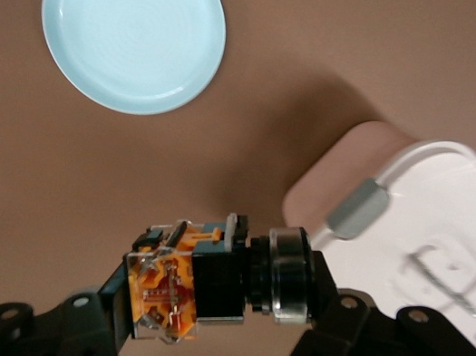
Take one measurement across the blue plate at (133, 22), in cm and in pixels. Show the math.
Real size ≈ 18.8 cm
Edges: (42, 22), (225, 22)
Size in pixels = 225 - 42 = 183 px
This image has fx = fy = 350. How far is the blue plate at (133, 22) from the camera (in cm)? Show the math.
Distance = focal length × real size / size in pixels = 350 × 18.8 / 183 = 36.0 cm
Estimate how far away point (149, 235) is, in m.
0.137
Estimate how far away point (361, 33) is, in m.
0.434
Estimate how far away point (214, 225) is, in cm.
13.9
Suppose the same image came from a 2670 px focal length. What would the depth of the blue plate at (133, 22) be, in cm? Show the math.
Distance = focal length × real size / size in pixels = 2670 × 18.8 / 183 = 274.3 cm
